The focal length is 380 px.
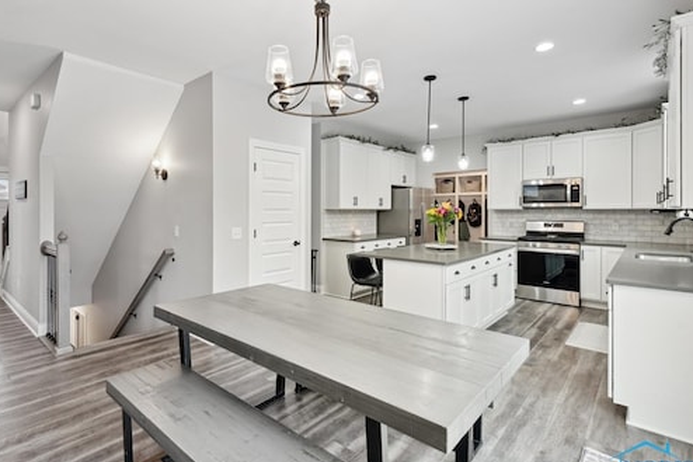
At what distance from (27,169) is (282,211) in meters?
3.06

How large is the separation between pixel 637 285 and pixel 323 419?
7.25 feet

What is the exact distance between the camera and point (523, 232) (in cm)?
665

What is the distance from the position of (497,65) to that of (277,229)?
292cm

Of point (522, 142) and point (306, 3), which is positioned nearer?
point (306, 3)

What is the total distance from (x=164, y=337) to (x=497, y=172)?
553 cm

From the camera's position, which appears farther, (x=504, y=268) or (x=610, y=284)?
(x=504, y=268)

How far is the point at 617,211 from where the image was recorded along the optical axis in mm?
5873

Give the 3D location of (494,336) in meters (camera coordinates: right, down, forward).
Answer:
(0.68, 0.48, 1.83)

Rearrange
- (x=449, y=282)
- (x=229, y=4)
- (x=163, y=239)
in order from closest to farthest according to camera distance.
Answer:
(x=229, y=4), (x=449, y=282), (x=163, y=239)

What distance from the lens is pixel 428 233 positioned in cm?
708

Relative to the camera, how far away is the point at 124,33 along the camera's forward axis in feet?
9.25

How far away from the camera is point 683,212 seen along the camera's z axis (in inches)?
191

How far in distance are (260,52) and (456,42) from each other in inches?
67.6

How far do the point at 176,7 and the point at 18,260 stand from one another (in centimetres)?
413

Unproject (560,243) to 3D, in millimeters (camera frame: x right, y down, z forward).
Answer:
(3076, 163, 5732)

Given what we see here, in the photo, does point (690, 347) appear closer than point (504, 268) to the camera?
Yes

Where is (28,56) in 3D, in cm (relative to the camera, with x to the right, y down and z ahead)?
(-295, -161, 317)

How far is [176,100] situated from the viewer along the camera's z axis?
4.18 metres

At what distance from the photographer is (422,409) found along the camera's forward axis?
1191mm

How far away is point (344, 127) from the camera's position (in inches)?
251

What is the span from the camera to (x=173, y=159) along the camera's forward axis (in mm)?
4298

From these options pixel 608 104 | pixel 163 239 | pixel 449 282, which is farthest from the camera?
pixel 608 104
